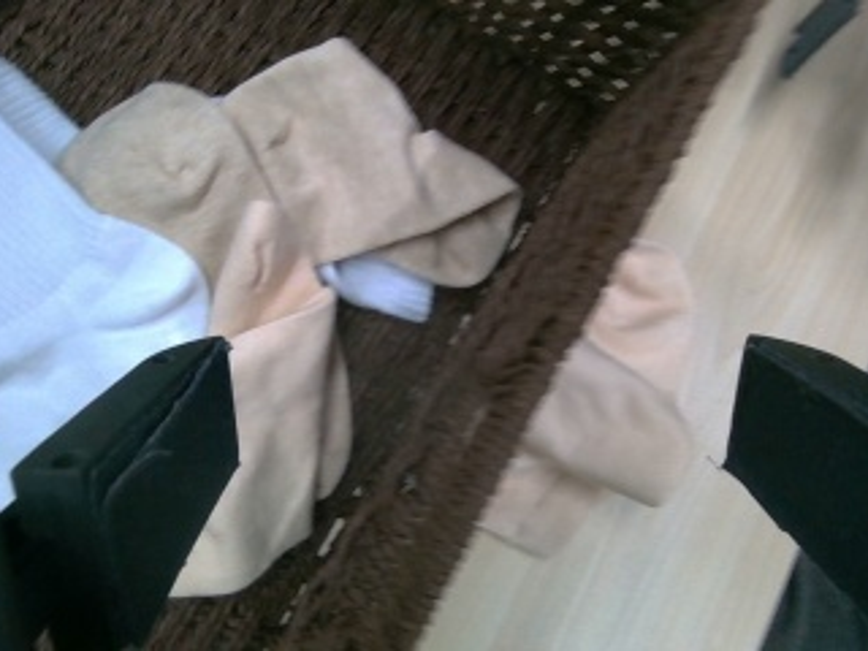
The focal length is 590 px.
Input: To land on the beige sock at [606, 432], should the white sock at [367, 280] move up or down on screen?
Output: down
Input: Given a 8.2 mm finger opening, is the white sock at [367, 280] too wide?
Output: yes
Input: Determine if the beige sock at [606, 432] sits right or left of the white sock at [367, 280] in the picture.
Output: right
